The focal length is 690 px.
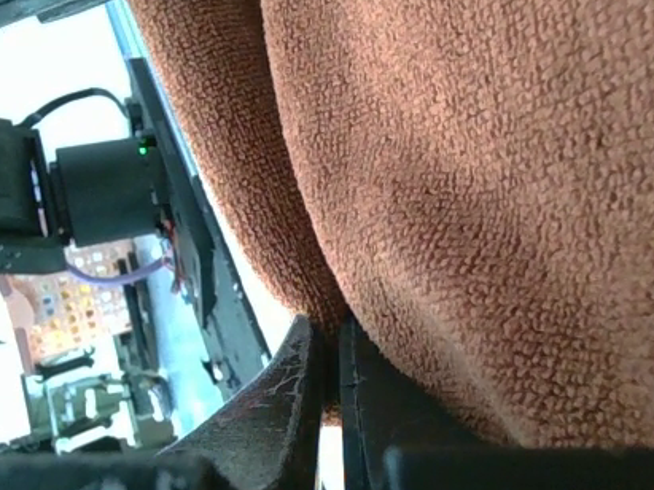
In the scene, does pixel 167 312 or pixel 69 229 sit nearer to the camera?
pixel 69 229

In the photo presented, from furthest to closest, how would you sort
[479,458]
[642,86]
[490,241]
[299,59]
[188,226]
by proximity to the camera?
[188,226], [299,59], [490,241], [642,86], [479,458]

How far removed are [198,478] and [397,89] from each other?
0.274ft

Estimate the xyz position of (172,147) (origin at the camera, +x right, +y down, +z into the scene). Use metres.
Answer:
(-0.096, -0.061, 0.434)

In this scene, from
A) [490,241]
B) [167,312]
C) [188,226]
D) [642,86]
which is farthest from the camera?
[167,312]

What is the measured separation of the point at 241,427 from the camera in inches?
3.34

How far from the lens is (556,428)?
83mm

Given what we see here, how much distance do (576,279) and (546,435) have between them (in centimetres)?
2.0

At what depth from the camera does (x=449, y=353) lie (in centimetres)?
9.9

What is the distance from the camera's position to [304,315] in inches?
5.34

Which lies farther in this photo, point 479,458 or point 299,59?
point 299,59

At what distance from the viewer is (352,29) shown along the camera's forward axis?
0.382 feet

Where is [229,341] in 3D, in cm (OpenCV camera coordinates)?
(-5.2, 5.2, 37.5)

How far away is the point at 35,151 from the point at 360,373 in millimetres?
377

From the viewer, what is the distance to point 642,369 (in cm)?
7.3

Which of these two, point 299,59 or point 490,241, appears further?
point 299,59

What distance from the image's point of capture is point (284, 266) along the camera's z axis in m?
0.14

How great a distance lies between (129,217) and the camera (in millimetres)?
425

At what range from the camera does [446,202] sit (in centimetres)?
9.9

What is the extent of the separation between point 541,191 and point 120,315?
923mm

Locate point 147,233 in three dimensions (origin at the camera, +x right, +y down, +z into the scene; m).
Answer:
(-0.113, -0.008, 0.440)

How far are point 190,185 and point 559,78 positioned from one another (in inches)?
13.76

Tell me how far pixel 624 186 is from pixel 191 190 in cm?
35.4
